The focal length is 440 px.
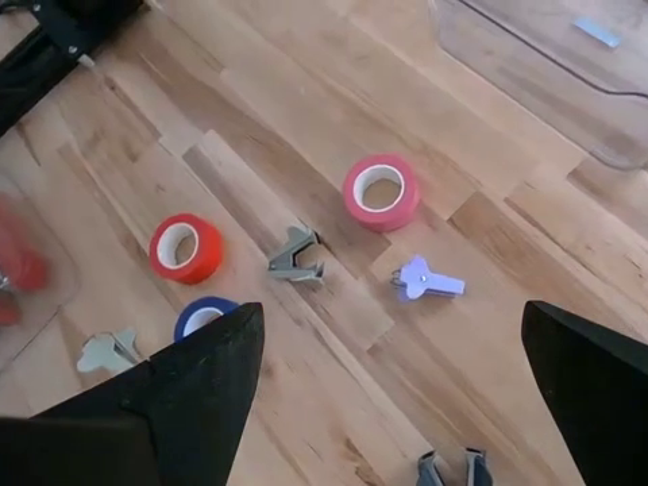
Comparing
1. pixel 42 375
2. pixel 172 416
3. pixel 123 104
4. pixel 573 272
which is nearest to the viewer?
pixel 172 416

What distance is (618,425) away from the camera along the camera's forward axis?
0.070m

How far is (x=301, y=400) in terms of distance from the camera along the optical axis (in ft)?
1.176

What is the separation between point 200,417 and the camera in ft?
0.243

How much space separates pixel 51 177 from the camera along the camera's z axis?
52.4 centimetres

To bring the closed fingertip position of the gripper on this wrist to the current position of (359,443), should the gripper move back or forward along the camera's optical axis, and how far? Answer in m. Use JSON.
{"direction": "forward", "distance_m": 0.226}

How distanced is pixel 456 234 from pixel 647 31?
244 mm

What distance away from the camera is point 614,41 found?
36.0 cm

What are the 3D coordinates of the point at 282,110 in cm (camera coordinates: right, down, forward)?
(-4.1, -13.6, 45.0)

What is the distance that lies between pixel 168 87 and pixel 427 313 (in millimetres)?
386

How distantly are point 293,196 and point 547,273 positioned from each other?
0.231 m

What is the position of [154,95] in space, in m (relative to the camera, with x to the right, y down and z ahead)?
(-0.192, -0.169, 0.513)

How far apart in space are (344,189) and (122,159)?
273 millimetres

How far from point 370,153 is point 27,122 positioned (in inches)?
17.57

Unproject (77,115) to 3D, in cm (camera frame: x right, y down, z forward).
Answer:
(-29.3, -15.2, 54.2)

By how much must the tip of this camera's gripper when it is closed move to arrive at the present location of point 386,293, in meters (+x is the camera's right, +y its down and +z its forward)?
(0.034, 0.024, 0.254)

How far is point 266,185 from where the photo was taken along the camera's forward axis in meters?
0.429

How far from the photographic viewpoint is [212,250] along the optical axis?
1.335 ft

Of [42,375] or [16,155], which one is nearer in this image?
[42,375]

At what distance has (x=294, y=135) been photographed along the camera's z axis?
436mm

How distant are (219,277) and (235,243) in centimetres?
3.5

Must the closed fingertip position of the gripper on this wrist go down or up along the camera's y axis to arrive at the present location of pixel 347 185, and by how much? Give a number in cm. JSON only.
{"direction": "up", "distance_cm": 6.8}

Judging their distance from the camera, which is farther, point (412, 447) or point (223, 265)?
point (223, 265)

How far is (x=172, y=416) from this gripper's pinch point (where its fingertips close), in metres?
0.060

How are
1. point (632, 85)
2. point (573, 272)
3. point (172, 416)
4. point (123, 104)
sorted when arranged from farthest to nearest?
point (123, 104), point (632, 85), point (573, 272), point (172, 416)

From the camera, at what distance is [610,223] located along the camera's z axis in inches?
12.66
